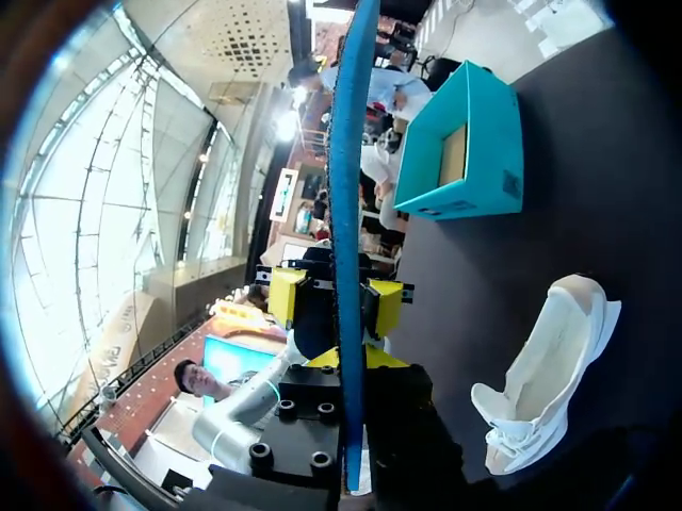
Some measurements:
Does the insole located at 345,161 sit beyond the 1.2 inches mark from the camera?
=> yes
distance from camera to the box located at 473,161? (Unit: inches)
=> approximately 11.3 inches
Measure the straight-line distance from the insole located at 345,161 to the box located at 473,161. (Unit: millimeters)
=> approximately 323 millimeters
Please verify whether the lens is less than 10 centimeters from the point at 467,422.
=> no
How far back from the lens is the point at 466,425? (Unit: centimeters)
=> approximately 31.4 centimeters
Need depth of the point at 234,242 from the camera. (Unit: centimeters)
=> approximately 660.0 centimeters
